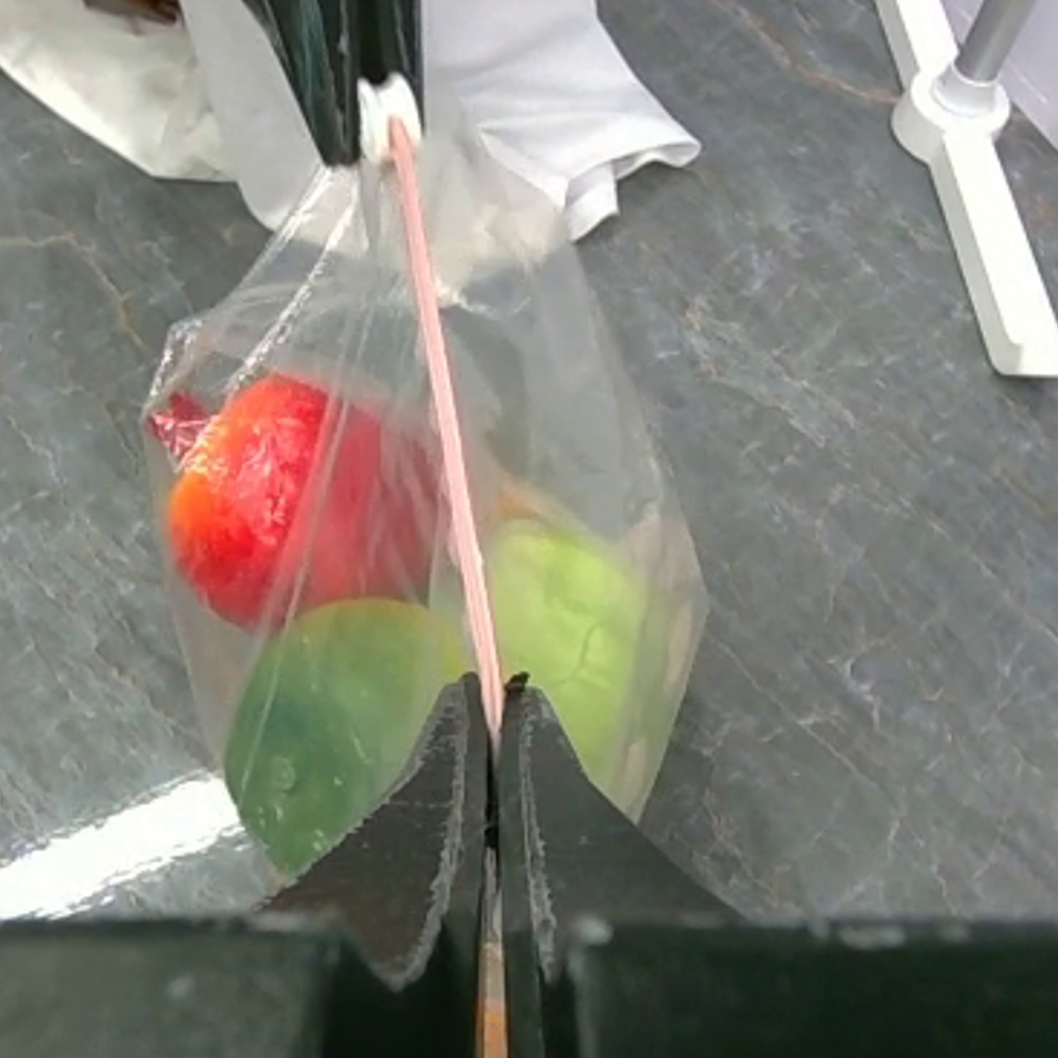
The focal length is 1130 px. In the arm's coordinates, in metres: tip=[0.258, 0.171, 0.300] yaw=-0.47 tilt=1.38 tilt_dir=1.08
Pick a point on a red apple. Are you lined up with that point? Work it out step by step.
Red apple: pixel (304, 505)
Spot straight below the gripper: (409, 1018)
Gap right in the picture ≈ -0.039 m
Gap up in the picture ≈ 0.104 m
Picture right, in the arm's axes = (cos(yaw), sin(yaw)) = (cos(-0.47), sin(-0.47)) = (0.892, -0.453)
Picture up, in the arm's axes = (-sin(yaw), cos(yaw)) = (0.453, 0.892)
Move = gap right × picture right + gap up × picture up = -0.039 × (0.892, -0.453) + 0.104 × (0.453, 0.892) = (0.012, 0.110) m
Target = tip + move = (0.258, 0.171) + (0.012, 0.110) = (0.270, 0.281) m
Length of the move = √(0.012² + 0.110²) = 0.111 m
Lined up (within 0.02 m)? 0.111 ≥ 0.02, so no
